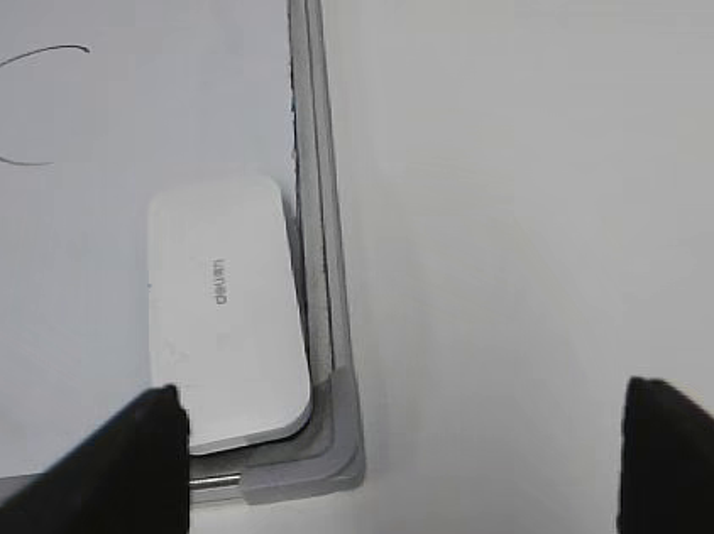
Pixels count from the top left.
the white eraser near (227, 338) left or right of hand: left
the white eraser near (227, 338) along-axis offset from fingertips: 17.3 cm
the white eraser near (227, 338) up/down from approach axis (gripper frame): 8.0 cm down
